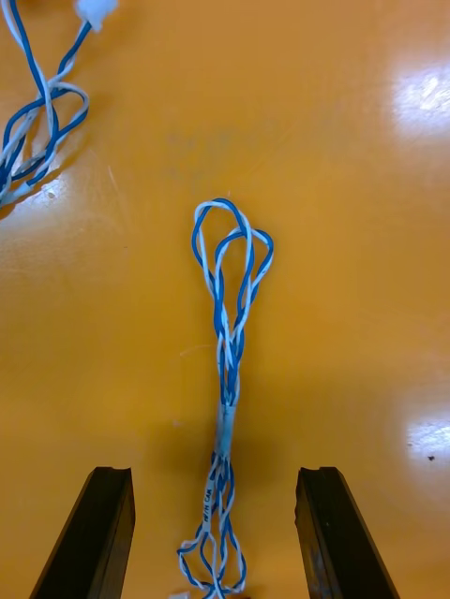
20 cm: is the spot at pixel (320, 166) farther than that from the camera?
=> no
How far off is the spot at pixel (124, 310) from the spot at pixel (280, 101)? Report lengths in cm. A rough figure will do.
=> 7 cm
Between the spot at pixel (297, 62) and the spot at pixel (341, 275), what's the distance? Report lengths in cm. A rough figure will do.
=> 6 cm
